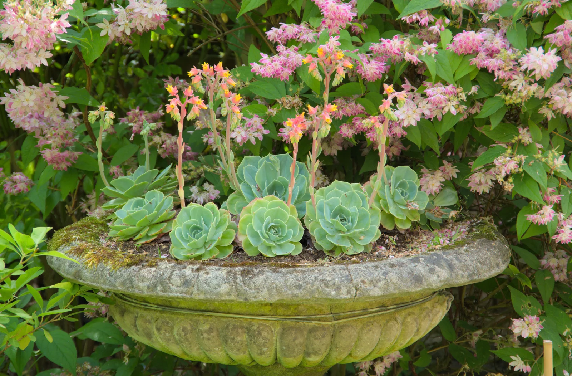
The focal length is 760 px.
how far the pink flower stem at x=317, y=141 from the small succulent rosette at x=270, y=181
Roughly 3.8 in.

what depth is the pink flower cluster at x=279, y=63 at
Roughly 43.1 in.

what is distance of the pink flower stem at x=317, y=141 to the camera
Roughly 43.7 in.

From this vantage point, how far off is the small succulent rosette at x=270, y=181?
Roughly 44.9 in.

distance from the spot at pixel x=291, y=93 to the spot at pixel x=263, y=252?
Roughly 11.5 in.

